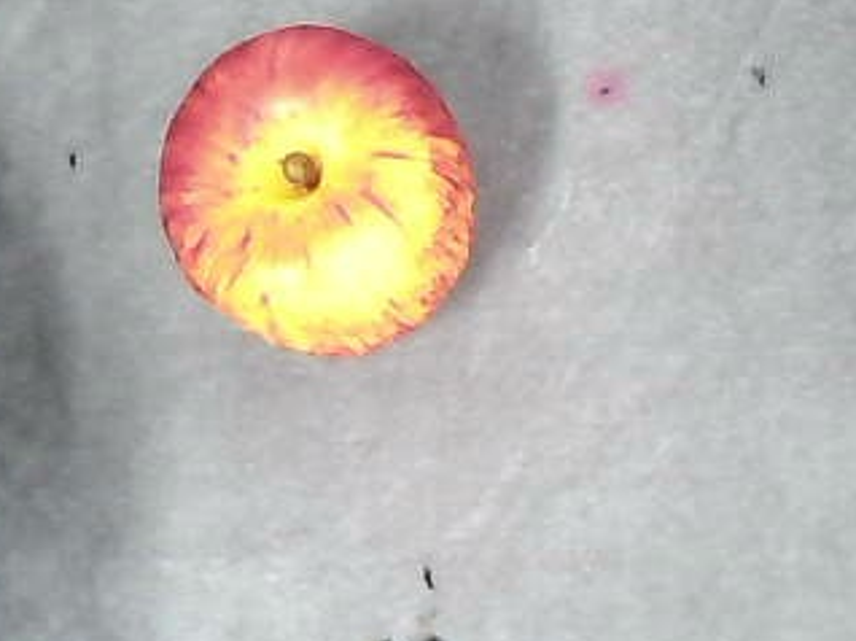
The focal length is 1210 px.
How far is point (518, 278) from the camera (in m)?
0.31
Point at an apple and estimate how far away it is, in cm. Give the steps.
Position in the image: (318, 184)
Edge pixels: (186, 100), (455, 280)
Apparent size = √((455 - 186)² + (280 - 100)²) = 324 px
True size ≈ 7.3 cm
Depth = focal length × true size / apparent size = 1210 × 7.3 / 324 = 27.3 cm
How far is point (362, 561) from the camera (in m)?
0.33
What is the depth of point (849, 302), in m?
0.29
